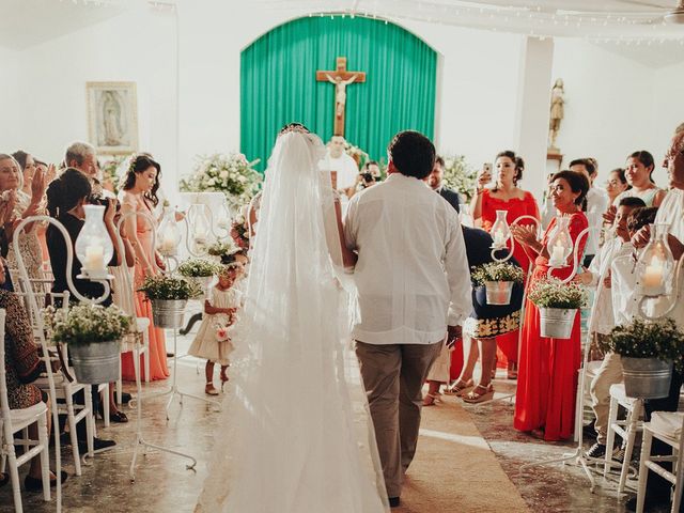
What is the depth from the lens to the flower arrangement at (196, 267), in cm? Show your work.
Edge pixels: (177, 269), (220, 267)
Actual size across the view: about 27.6 cm
Size in the image = sqrt((220 - 177)^2 + (269 - 267)^2) = 43 px
Focal length: about 710 px
Distance from the camera = focal length * actual size / size in the image = 710 * 27.6 / 43 = 455.7 cm
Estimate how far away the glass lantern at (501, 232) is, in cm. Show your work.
Edge pixels: (496, 210), (502, 248)
Actual size across the view: about 23.8 cm
Size in the image = sqrt((502 - 496)^2 + (248 - 210)^2) = 38 px
Distance from the camera = focal length * actual size / size in the image = 710 * 23.8 / 38 = 444.7 cm
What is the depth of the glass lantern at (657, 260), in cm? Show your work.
Edge pixels: (659, 224), (652, 297)
Actual size across the view: about 30.9 cm
Size in the image = sqrt((659 - 652)^2 + (297 - 224)^2) = 73 px
Distance from the camera = focal length * actual size / size in the image = 710 * 30.9 / 73 = 300.5 cm
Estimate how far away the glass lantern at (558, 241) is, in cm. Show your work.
Edge pixels: (557, 216), (562, 268)
Actual size across the view: about 30.4 cm
Size in the image = sqrt((562 - 557)^2 + (268 - 216)^2) = 52 px
Distance from the camera = focal length * actual size / size in the image = 710 * 30.4 / 52 = 415.1 cm
